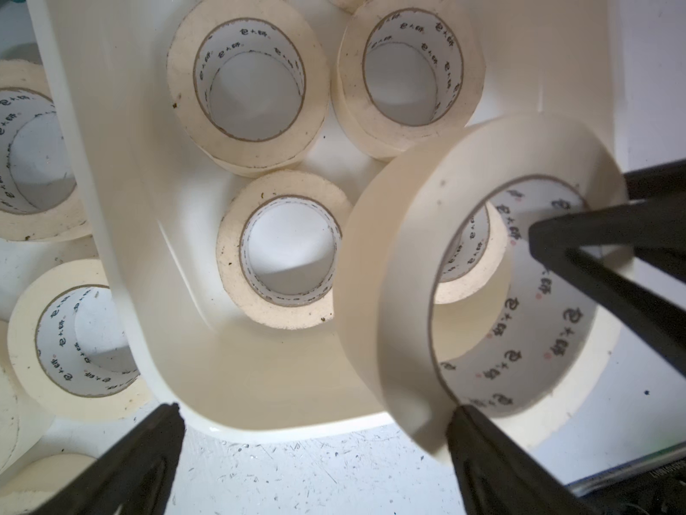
Pushing it toward the image centre, which direction does the art tape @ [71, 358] go: right or left?
Right.
If grasping right here misses the art tape, should the retry be further to the right or left in the camera view?
Left.
